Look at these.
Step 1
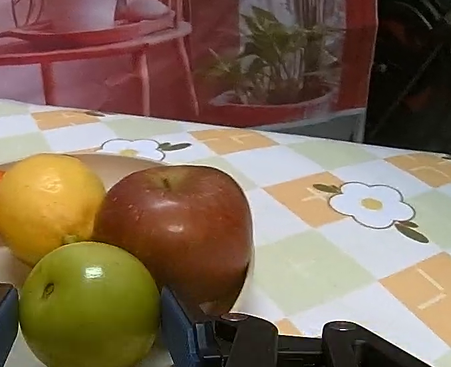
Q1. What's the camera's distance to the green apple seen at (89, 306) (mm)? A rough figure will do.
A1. 125mm

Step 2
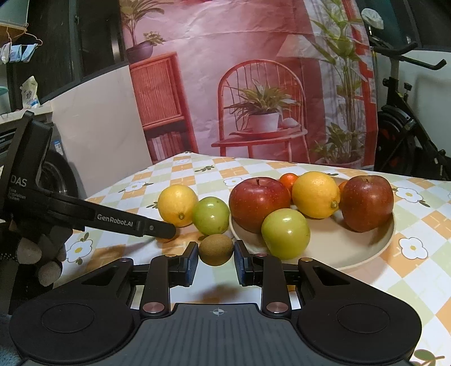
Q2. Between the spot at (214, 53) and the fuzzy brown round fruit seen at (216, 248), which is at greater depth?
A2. the spot at (214, 53)

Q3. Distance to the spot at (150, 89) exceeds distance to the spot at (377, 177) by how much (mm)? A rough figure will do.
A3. 581mm

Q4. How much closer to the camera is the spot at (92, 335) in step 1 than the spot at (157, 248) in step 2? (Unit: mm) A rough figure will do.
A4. 124mm

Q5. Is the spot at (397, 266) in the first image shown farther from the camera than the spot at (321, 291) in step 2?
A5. yes

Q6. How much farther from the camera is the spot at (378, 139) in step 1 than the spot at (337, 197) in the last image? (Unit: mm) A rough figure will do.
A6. 1143mm

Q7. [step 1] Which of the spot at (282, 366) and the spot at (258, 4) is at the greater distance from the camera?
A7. the spot at (258, 4)

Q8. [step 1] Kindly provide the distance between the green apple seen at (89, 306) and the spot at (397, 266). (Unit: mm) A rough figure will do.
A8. 179mm

